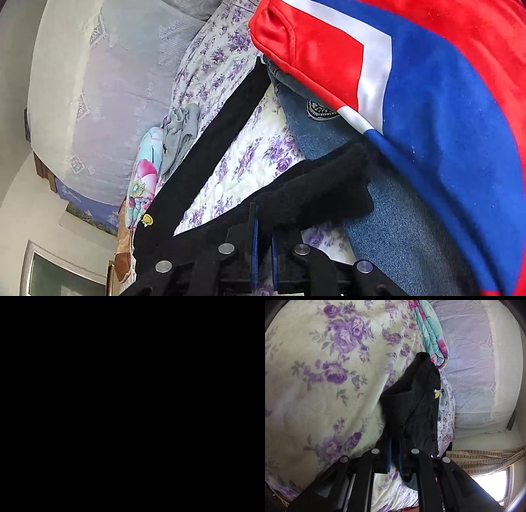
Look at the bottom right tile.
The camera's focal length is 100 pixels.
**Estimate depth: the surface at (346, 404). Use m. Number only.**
0.069

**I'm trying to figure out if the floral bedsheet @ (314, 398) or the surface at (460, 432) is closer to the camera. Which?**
floral bedsheet @ (314, 398)

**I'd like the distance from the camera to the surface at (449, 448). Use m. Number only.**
1.077

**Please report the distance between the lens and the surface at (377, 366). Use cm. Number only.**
10.1

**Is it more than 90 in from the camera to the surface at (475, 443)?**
no

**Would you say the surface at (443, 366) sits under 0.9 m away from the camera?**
yes

